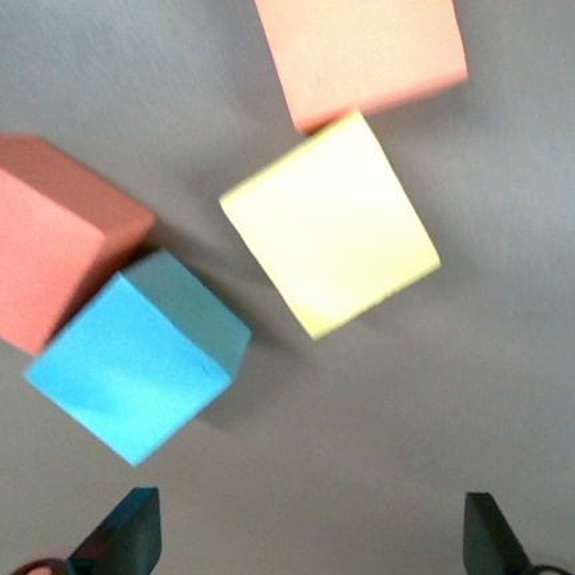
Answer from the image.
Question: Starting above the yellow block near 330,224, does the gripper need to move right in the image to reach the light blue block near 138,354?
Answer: no

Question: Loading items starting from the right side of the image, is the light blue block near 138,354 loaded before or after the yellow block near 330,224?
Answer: after

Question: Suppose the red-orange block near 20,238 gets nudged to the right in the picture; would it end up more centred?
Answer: yes

